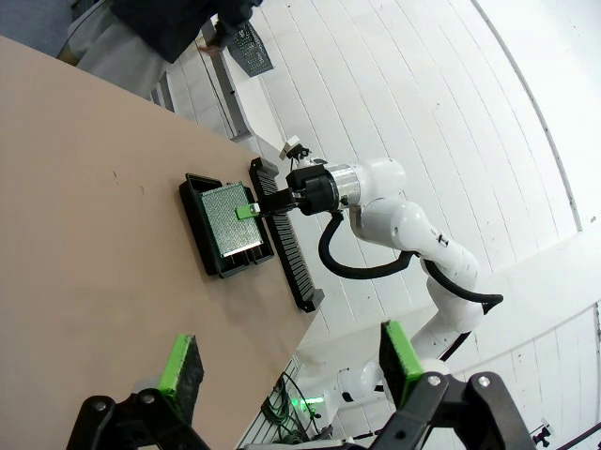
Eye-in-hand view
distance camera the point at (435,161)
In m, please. Around 2.009 m.
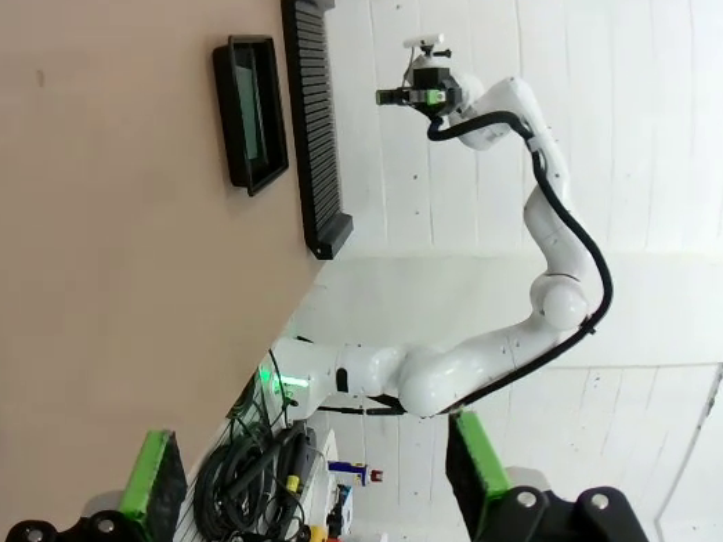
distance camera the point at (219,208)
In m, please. Around 0.544 m.
